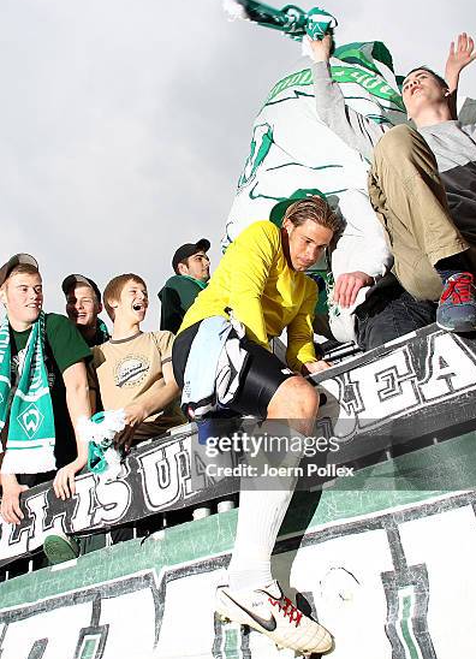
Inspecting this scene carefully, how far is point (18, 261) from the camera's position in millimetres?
3783

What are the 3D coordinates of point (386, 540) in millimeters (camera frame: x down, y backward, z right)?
(635, -2360, 446)

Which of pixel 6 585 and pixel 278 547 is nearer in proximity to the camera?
pixel 278 547

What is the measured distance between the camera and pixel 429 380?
7.59ft

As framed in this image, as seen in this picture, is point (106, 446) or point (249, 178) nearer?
point (106, 446)

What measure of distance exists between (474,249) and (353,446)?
733 mm

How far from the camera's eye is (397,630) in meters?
2.22

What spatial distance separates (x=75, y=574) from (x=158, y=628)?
57 cm

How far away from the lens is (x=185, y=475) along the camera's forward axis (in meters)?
2.77

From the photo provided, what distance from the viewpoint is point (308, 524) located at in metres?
2.54

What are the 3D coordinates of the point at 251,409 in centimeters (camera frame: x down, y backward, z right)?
(25, -245, 4)

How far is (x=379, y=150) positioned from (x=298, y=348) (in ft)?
2.70

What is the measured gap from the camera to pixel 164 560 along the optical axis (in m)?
2.88

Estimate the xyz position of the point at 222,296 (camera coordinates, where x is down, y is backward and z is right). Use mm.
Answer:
(-114, -2695, -52)

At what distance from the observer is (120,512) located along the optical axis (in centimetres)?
297

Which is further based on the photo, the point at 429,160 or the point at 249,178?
the point at 249,178

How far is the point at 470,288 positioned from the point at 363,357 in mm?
423

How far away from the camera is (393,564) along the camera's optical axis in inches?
91.2

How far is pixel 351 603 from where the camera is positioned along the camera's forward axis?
2.34m

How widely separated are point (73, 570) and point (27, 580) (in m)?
0.32

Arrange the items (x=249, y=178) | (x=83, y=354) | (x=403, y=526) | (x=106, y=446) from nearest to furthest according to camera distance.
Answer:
1. (x=403, y=526)
2. (x=106, y=446)
3. (x=83, y=354)
4. (x=249, y=178)

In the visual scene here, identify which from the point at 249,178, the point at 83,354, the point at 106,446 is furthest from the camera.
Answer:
the point at 249,178

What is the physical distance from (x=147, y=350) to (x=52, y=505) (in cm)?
79
